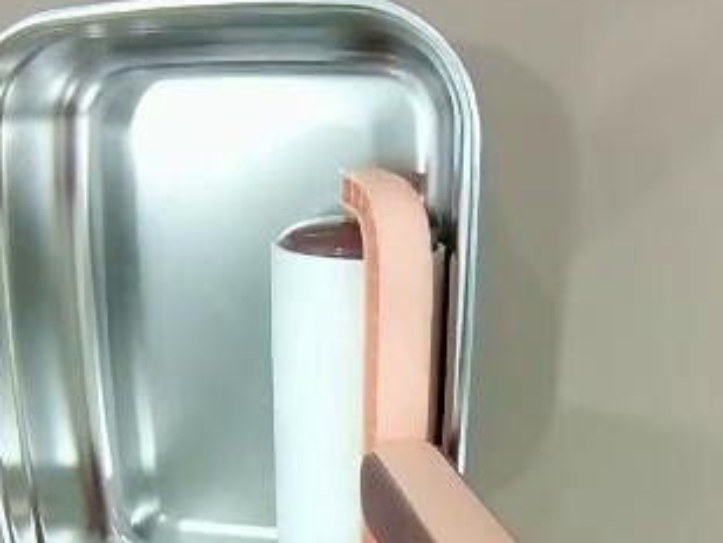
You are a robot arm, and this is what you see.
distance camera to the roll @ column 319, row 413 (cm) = 20.2
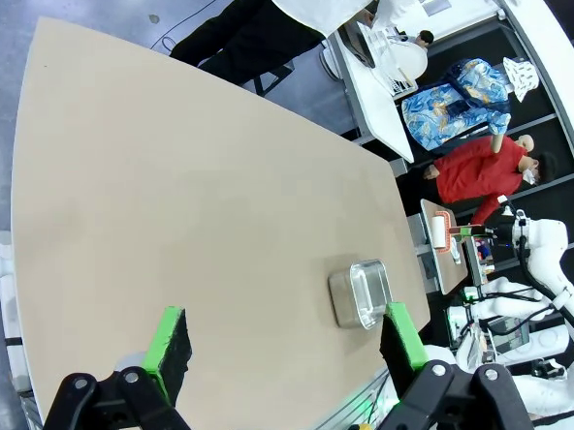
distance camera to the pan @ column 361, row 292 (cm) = 66.3
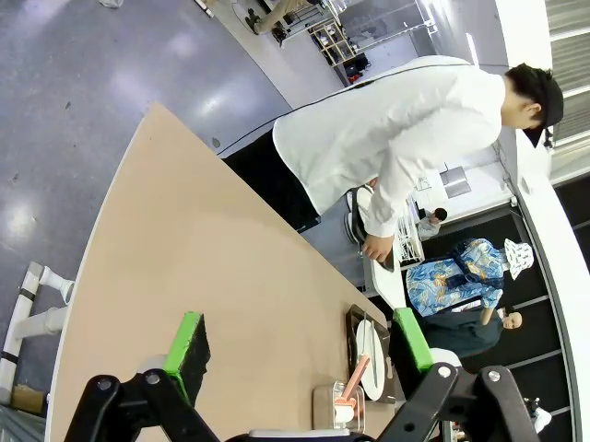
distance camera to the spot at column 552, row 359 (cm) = 294.8
